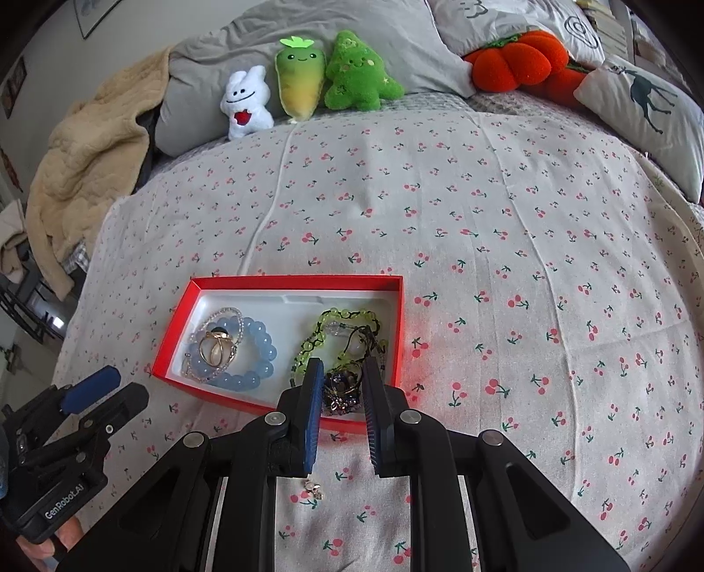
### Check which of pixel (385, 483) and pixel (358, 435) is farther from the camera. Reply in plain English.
When pixel (385, 483) and pixel (358, 435) are compared by camera distance, the farther is pixel (358, 435).

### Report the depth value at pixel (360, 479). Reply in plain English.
The camera is separated from pixel (360, 479) by 5.8 inches.

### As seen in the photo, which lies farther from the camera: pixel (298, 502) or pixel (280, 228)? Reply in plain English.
Of pixel (298, 502) and pixel (280, 228), the more remote from the camera is pixel (280, 228).

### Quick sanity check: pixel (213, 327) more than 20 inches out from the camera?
no

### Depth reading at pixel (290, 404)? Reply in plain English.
From the lens, pixel (290, 404) is about 3.5 inches away.

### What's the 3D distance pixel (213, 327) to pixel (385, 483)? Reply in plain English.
A string stretched from pixel (213, 327) to pixel (385, 483) would measure 6.7 inches.

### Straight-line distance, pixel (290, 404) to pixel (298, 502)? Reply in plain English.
distance from pixel (290, 404) to pixel (298, 502) is roughly 4.7 inches

